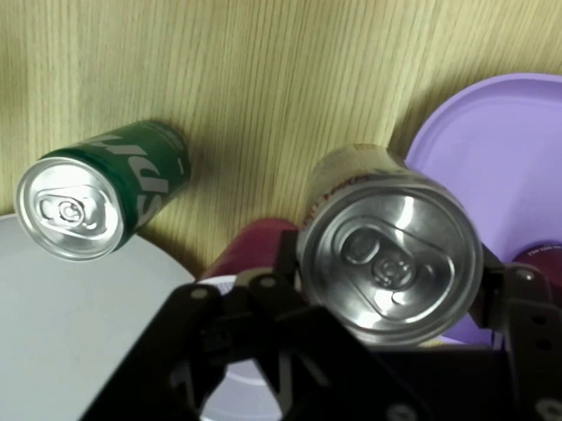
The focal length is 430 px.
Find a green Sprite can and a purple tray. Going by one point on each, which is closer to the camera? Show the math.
Green Sprite can: pixel (112, 185), depth ≈ 19.9 cm
Purple tray: pixel (548, 158), depth ≈ 28.4 cm
Depths: 19.9 < 28.4
Answer: green Sprite can
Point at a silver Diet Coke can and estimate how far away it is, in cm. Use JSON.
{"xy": [384, 258], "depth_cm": 13.0}
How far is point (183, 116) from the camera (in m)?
0.29
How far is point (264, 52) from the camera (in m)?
0.28
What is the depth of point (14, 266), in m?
0.34
